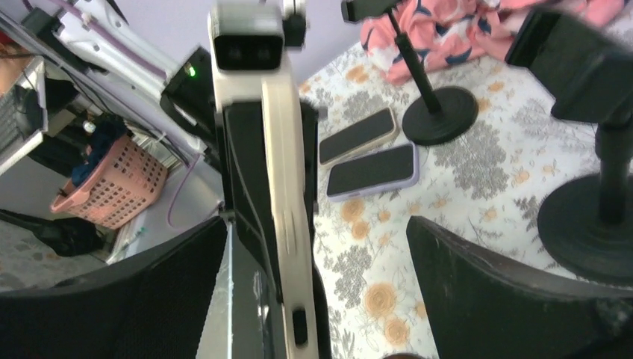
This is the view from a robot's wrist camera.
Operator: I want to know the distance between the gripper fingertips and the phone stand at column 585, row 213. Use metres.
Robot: Roughly 0.292m.
